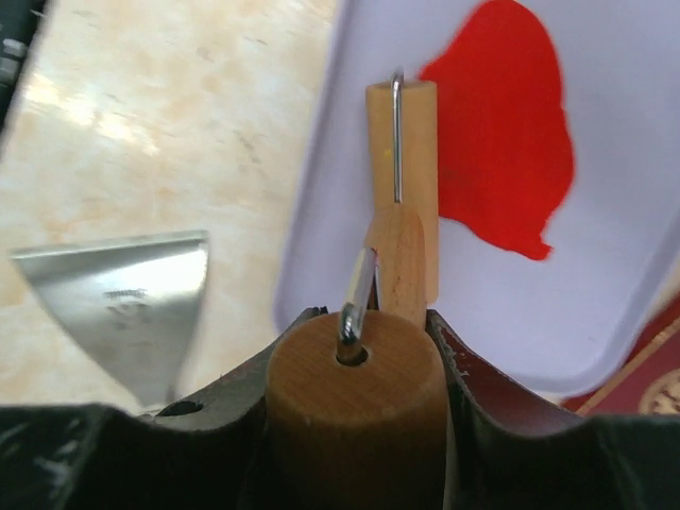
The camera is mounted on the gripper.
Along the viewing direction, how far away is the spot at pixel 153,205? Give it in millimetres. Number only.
228
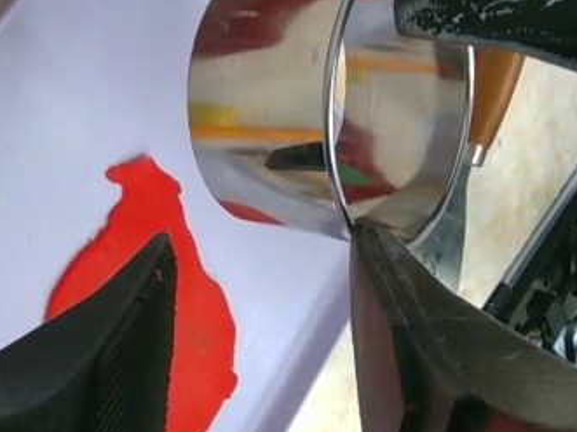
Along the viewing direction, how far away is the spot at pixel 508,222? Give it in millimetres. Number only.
492
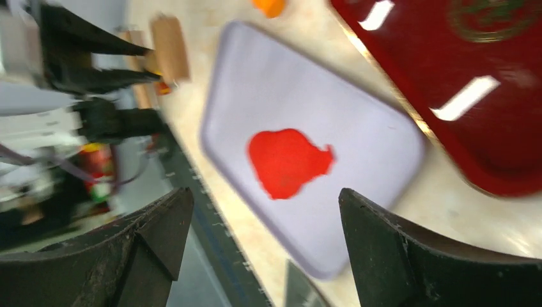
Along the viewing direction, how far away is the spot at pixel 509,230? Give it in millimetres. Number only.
200
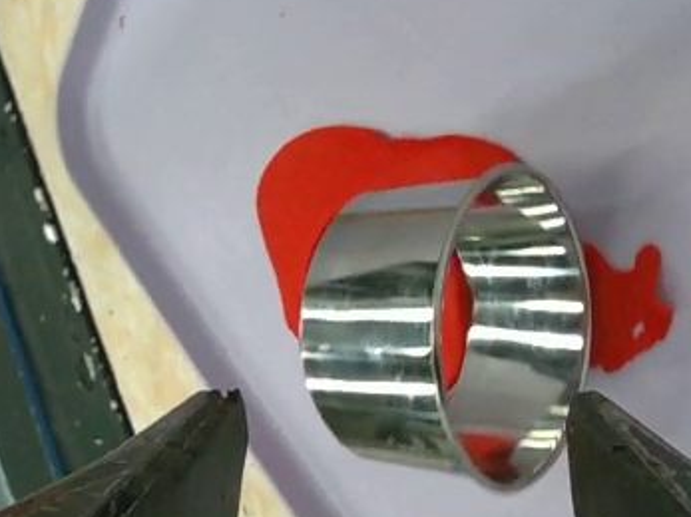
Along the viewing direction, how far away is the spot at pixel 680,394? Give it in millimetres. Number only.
200
